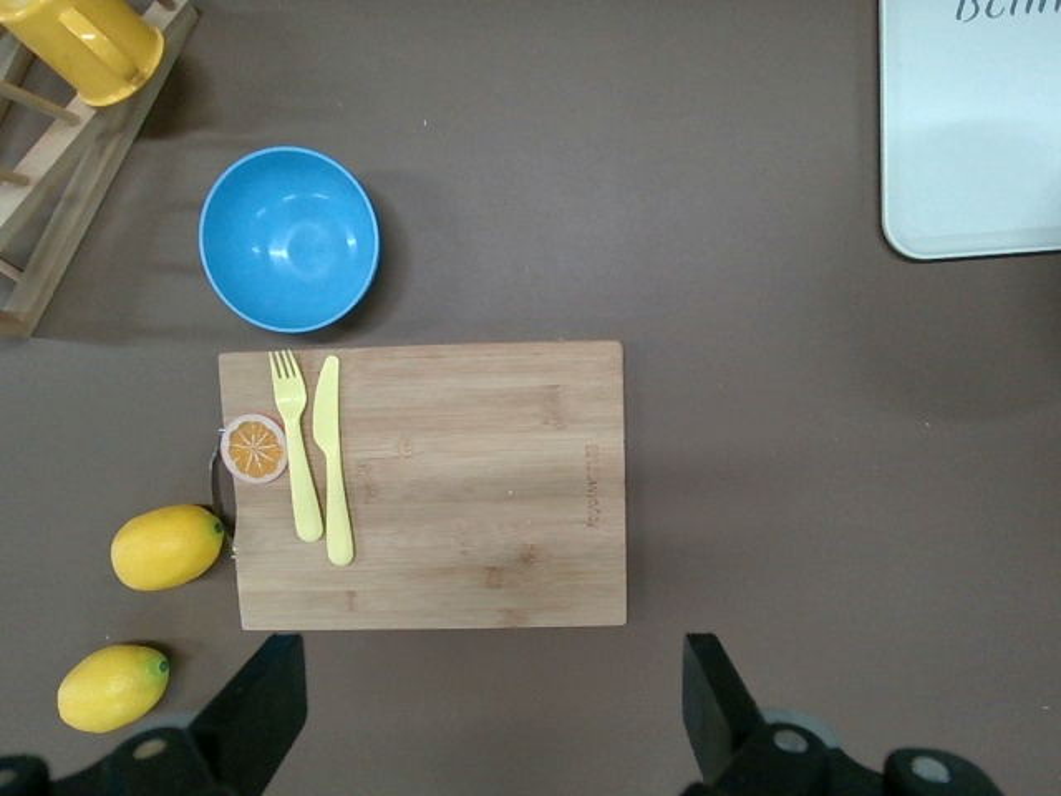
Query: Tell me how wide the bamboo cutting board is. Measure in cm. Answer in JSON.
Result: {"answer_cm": 32.5}
